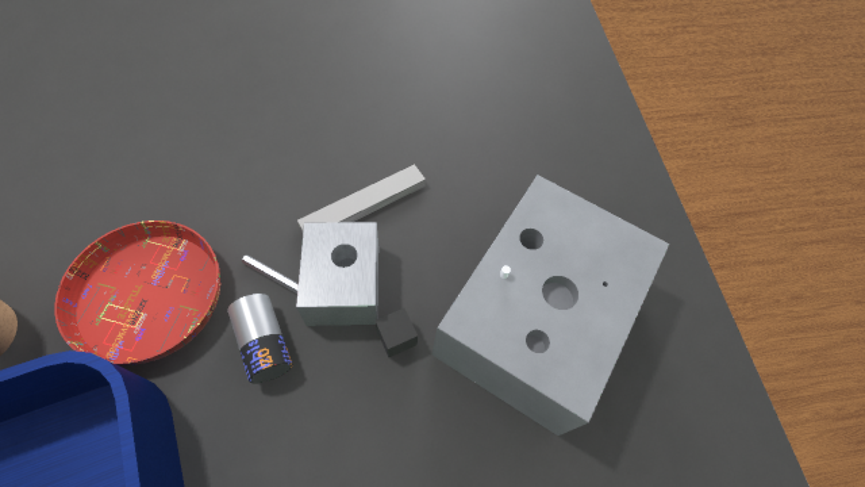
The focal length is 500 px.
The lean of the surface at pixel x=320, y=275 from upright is 90°.
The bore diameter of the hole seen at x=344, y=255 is 2.1 cm.
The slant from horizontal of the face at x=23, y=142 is 0°.
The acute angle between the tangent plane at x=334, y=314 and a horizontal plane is 90°.
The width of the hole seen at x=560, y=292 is 2.7 cm.
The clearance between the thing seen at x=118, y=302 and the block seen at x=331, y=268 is 6.9 cm.
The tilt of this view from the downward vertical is 28°.
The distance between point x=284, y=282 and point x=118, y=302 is 13.4 cm.
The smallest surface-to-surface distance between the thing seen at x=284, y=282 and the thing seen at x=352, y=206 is 3.8 cm.
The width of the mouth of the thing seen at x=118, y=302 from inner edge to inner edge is 12.0 cm.
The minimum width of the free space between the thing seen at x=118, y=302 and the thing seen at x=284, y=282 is 1.9 cm.
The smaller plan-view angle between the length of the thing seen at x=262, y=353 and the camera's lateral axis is 65°.
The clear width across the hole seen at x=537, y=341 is 1.7 cm.
